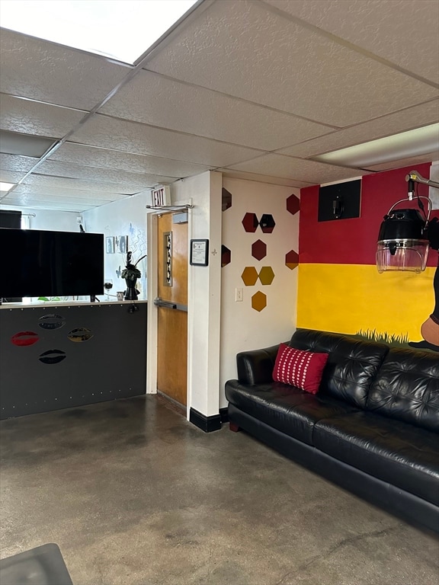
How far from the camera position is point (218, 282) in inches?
141

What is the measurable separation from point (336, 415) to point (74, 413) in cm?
258

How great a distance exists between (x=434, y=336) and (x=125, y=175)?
299 centimetres

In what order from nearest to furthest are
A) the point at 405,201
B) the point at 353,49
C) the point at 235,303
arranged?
the point at 353,49
the point at 405,201
the point at 235,303

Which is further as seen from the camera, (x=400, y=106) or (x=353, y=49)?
(x=400, y=106)

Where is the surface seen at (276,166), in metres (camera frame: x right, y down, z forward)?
(0.45, -1.00, 3.19)

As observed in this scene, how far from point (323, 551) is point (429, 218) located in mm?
2367

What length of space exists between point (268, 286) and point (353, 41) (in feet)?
8.89

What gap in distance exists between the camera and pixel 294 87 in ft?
5.77

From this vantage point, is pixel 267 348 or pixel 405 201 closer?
pixel 405 201

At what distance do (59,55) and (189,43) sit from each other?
51cm

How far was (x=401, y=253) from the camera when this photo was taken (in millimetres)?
2859

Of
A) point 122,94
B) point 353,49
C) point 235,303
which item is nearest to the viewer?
point 353,49

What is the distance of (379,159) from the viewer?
10.2ft

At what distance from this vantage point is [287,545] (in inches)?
85.1

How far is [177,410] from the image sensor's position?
412 cm

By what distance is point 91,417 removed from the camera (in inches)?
154

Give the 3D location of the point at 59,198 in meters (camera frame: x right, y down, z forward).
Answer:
(-2.21, -1.30, 5.53)

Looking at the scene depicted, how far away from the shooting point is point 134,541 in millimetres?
2176

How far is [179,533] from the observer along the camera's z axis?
2250mm

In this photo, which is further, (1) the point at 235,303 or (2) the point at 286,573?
(1) the point at 235,303

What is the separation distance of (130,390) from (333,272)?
254 centimetres

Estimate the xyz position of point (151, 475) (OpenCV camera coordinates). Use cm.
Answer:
(-48, 130, 285)
